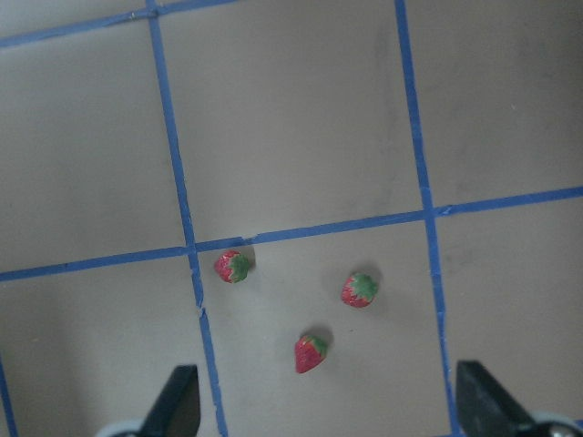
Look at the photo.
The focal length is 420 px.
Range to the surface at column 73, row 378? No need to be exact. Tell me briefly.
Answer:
46 cm from the camera.
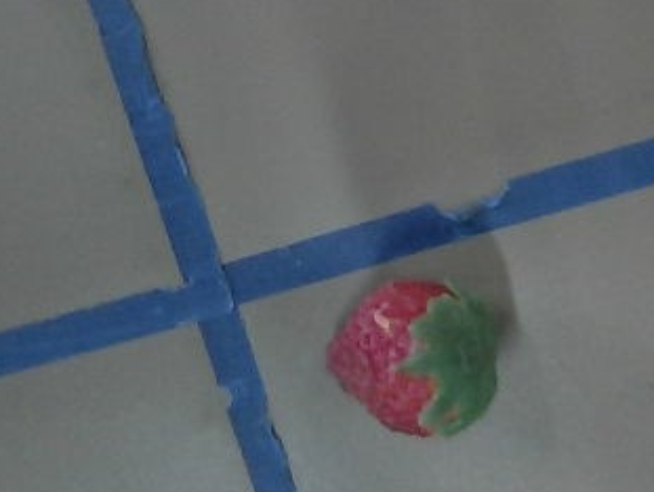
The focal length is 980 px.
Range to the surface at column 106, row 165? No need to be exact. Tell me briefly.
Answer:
22 cm from the camera.
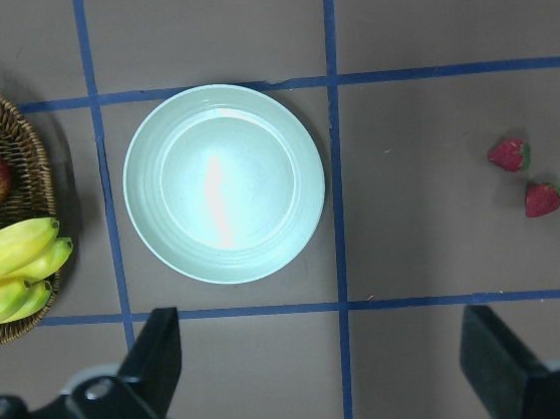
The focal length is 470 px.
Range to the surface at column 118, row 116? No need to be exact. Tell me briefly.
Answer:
47 cm from the camera.
